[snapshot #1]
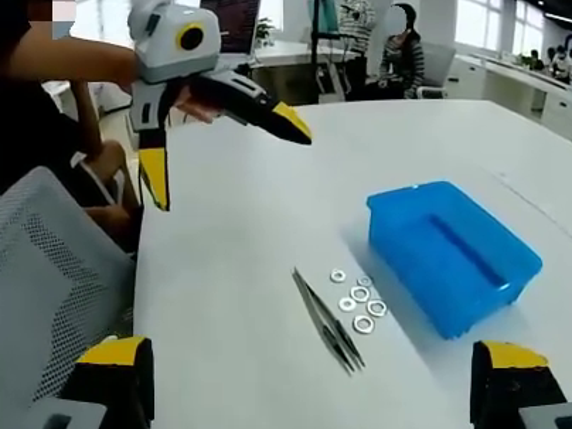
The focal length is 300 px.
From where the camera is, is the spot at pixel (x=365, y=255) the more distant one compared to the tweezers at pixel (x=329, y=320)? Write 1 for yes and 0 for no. 1
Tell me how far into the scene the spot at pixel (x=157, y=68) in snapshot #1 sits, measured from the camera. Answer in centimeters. 22.4 cm.
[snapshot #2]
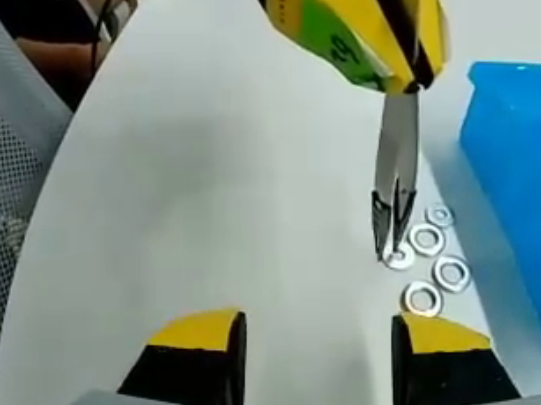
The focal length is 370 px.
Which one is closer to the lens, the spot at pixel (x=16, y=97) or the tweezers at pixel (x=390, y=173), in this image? The tweezers at pixel (x=390, y=173).
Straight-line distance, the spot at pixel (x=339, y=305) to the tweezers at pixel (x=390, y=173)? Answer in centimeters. 6.6 cm.
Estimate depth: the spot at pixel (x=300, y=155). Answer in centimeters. 21.3 cm.
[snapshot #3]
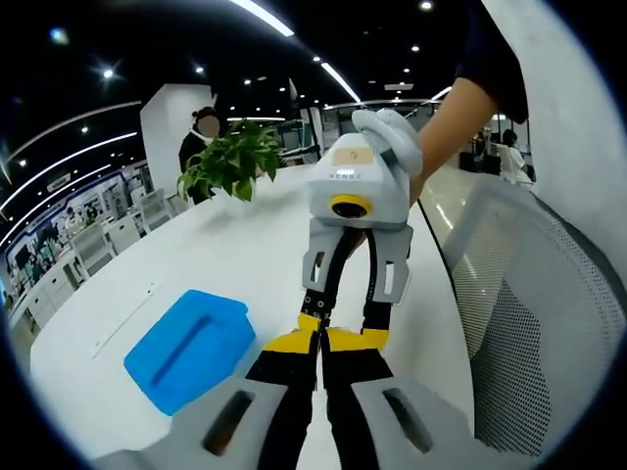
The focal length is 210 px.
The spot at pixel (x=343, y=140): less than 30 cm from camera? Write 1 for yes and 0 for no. 1
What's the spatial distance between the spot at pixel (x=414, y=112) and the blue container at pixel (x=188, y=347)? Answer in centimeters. 642.7 cm.
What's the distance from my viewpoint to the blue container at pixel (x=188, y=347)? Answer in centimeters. 22.1 cm.
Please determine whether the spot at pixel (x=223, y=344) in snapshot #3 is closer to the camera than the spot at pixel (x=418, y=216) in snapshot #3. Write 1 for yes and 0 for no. 1
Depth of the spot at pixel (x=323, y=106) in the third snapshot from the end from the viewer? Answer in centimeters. 77.9 cm.
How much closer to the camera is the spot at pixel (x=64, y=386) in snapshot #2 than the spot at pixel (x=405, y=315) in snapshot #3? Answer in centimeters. 10.1 cm.
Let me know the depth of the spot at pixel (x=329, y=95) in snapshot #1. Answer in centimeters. 241.2 cm.
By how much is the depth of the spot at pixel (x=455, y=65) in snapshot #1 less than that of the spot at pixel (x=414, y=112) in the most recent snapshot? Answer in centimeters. 194.8 cm.
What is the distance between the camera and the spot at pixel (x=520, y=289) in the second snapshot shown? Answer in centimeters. 14.9 cm.
